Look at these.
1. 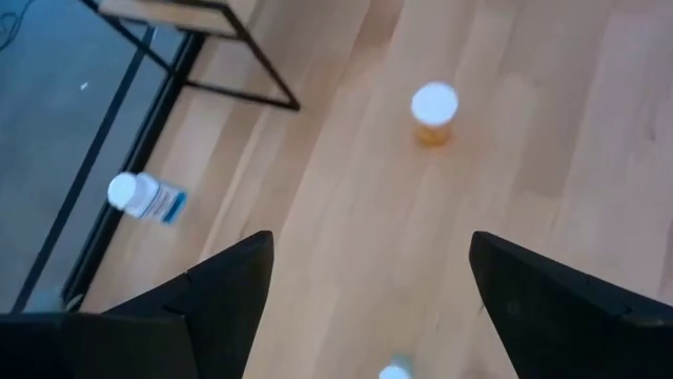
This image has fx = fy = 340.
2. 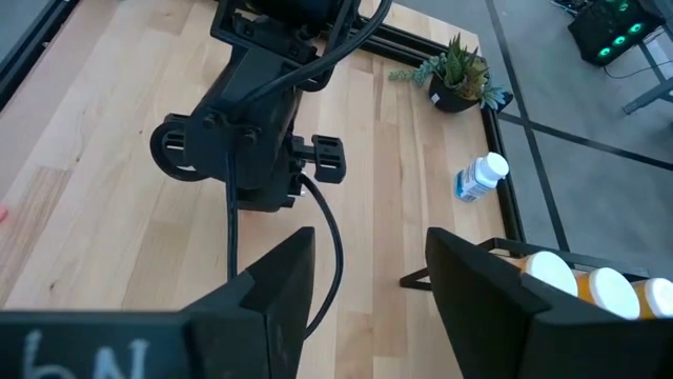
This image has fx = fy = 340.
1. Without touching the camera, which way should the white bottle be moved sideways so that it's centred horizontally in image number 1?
right
